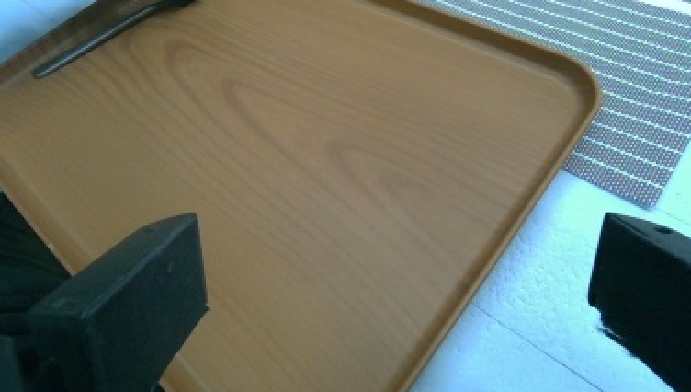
The range from the camera to point column 81, row 262 is 22 cm.
The z-distance from the camera to point column 557, row 170 is 19 cm.
Judging by eye, point column 561, row 194 is 20 cm from the camera.
Between point column 642, row 341 and point column 566, row 179, the nearer to the camera turns out to be point column 642, row 341.
